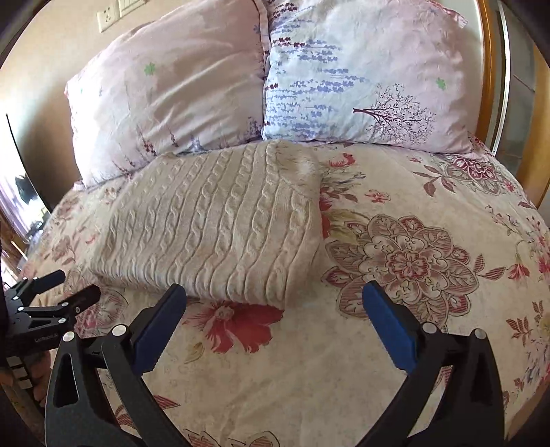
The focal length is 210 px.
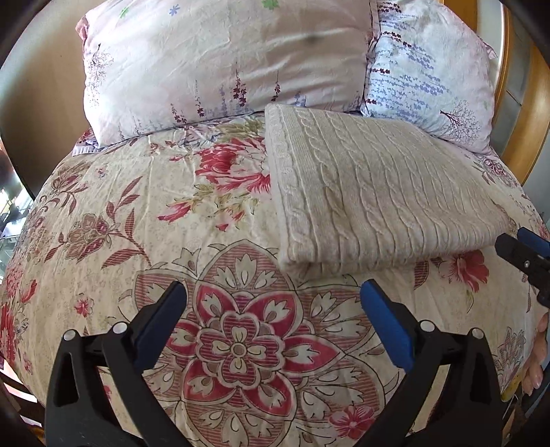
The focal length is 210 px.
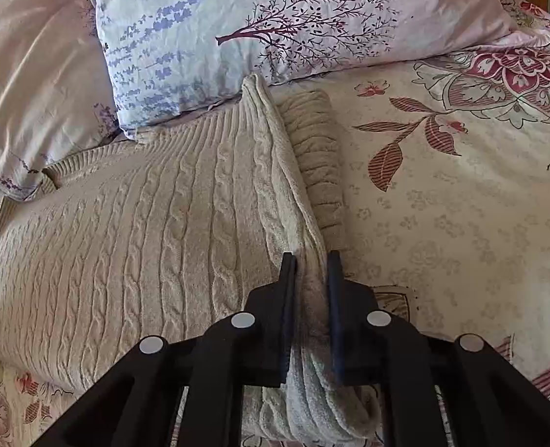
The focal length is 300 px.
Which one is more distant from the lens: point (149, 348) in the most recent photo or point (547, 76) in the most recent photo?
point (547, 76) in the most recent photo
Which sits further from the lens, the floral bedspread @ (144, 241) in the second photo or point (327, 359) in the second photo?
the floral bedspread @ (144, 241) in the second photo
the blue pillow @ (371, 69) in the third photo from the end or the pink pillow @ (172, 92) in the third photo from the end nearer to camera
the blue pillow
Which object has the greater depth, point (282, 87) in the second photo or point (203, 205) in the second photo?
point (282, 87) in the second photo
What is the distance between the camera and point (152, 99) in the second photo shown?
9.2 in
